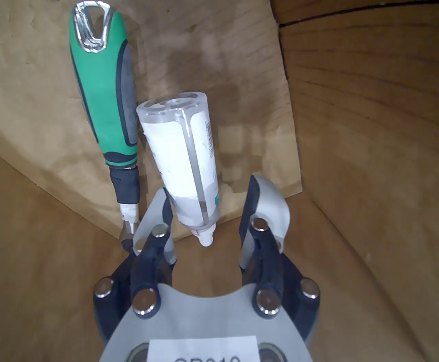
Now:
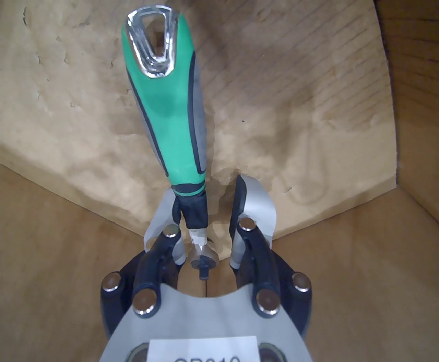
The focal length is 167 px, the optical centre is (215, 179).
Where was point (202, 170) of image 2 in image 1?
[131, 143]
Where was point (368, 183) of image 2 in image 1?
[279, 184]
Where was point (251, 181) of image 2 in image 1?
hidden
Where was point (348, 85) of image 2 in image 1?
[258, 97]
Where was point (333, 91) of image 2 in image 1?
[247, 100]
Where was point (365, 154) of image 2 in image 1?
[274, 158]
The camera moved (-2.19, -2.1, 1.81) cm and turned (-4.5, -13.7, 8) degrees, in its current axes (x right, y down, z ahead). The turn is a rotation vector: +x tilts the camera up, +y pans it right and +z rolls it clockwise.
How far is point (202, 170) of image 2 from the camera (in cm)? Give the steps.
In image 1: (131, 143)
Lens distortion: small
With the camera's turn undone = (131, 143) rotated by (4.5, 13.7, -8) degrees = (171, 141)
Disparity in x = 171 − 202 = -31 px
Pixels from centre = 171 − 215 = -44 px
Depth = (focal length × move right − pixels from centre × move ahead) / disparity = (167 × (-2.19) − (-44) × 1.81) / (-31) = (-365.73 − (-79.64)) / (-31) = -286.09 / (-31) = 9.2 cm
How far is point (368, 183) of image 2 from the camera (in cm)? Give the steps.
In image 1: (279, 184)
Lens distortion: too large to triangulate
Depth by eye ≈ 12.3 cm
